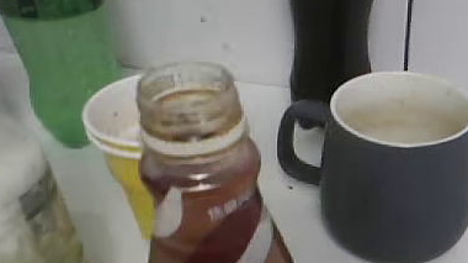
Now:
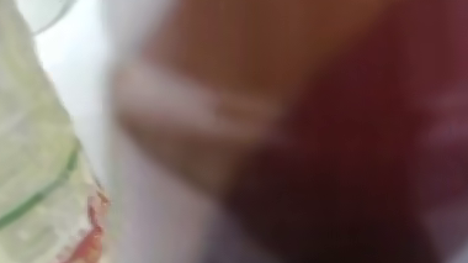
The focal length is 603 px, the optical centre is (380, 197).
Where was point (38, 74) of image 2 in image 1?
[69, 218]
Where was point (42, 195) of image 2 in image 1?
out of view
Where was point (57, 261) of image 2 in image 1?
out of view
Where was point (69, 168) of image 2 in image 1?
[81, 257]
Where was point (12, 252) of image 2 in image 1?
out of view
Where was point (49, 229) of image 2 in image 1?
out of view
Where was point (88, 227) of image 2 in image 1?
out of view
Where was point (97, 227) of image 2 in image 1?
out of view
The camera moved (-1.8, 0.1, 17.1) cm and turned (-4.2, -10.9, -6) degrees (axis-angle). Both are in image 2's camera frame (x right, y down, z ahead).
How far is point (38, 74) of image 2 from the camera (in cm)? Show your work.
Match in image 1: (69, 218)
Lens distortion: small
Without the rotation = (69, 218) rotated by (4.2, 10.9, 6) degrees = (204, 149)
Shift in x = 204 - 38 = 166 px
Pixels from centre = 204 - 380 = -176 px
Depth = (focal length · move right - pixels from centre · move ahead) / shift = (603 · (-1.8) - (-176) · 17.1) / 166 = (-1085.4 - (-3009.6)) / 166 = 1924.2 / 166 = 11.6 cm
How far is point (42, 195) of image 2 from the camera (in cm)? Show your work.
Match in image 1: out of view, so can't triangulate
Depth by eye ≈ 11.9 cm
